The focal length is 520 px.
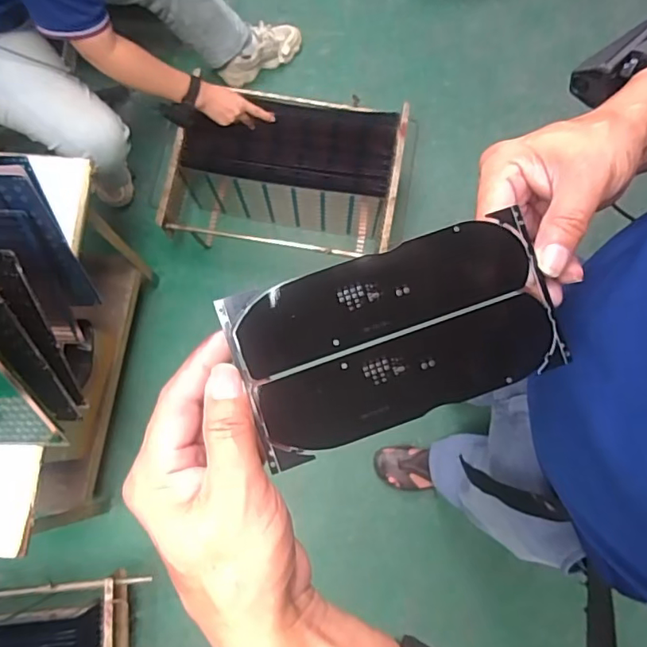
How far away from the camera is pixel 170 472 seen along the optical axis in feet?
0.75

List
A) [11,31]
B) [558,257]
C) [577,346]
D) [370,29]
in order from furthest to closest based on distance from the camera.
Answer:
[370,29] → [11,31] → [577,346] → [558,257]

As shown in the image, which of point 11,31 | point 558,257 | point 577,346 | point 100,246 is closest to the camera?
point 558,257

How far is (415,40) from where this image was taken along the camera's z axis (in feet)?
5.33

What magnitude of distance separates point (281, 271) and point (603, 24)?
1.35 meters

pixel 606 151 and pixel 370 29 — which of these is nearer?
pixel 606 151

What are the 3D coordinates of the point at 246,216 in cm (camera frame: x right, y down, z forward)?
(-21.4, -29.8, 146.3)

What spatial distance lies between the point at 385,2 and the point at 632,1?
2.749ft

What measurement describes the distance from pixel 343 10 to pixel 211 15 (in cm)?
50.6

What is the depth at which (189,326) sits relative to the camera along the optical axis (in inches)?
55.79

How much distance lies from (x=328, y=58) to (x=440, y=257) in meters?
1.56

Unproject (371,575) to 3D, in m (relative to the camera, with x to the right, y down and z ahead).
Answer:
(0.121, 0.631, 1.318)

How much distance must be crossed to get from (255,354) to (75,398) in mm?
651

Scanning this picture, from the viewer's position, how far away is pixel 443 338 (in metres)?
0.27

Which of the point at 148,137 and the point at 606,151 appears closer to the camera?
the point at 606,151

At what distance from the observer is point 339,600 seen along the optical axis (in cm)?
130.0

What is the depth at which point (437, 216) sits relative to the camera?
4.906ft

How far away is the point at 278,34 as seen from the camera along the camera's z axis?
1.52 metres

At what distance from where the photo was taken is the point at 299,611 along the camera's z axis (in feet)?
0.76

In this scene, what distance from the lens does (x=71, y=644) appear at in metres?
0.96

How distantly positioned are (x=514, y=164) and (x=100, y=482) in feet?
4.30

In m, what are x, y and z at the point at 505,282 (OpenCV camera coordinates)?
(0.095, -0.021, 0.273)

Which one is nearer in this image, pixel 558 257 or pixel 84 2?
pixel 558 257
